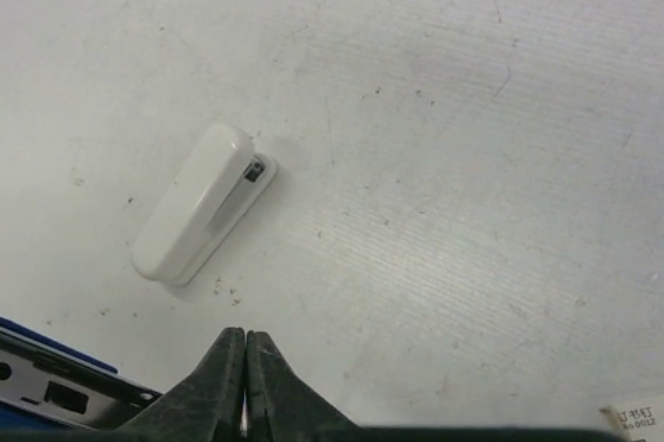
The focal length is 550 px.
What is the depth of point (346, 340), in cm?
30.7
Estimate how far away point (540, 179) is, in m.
0.28
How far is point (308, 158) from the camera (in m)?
0.34
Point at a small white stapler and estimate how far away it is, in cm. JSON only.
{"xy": [200, 205], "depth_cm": 31.3}
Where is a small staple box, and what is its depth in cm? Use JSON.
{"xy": [660, 428], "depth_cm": 22.9}
